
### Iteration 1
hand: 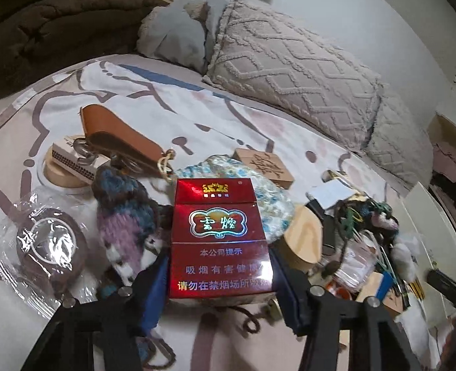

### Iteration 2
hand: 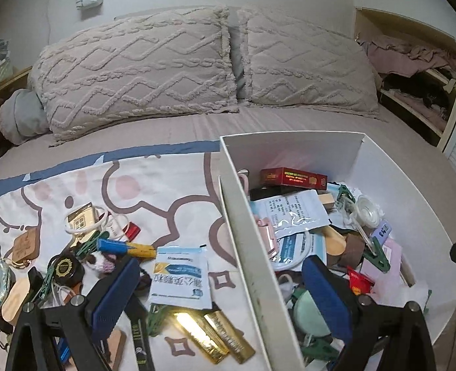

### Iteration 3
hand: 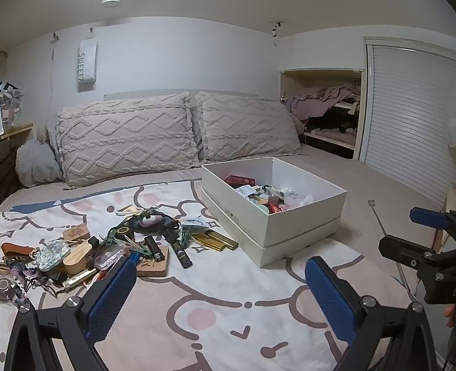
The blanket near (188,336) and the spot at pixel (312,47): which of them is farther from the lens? The spot at pixel (312,47).
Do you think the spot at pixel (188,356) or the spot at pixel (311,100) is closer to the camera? The spot at pixel (188,356).
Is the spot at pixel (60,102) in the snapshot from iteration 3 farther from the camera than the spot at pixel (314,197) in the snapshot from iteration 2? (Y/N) Y.
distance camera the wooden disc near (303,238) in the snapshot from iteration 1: 0.161 m.
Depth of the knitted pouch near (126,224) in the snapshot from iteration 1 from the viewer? 0.087 m.
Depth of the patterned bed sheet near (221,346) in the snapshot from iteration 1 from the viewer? 0.096 m.
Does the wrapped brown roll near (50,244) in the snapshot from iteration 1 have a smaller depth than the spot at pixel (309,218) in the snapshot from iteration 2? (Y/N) Y.
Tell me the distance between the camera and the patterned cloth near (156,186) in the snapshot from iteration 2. 0.313 m.
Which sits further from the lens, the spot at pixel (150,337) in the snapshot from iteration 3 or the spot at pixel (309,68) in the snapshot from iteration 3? The spot at pixel (309,68) in the snapshot from iteration 3.
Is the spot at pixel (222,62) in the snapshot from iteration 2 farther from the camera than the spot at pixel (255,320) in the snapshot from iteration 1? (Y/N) Y.
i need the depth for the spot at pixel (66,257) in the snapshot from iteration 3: 0.291 m.
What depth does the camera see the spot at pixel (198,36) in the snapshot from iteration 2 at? 0.485 m.
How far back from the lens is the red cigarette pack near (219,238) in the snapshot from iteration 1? 0.101 m.
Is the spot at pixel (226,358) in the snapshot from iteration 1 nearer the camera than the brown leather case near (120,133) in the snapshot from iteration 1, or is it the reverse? The spot at pixel (226,358) in the snapshot from iteration 1.
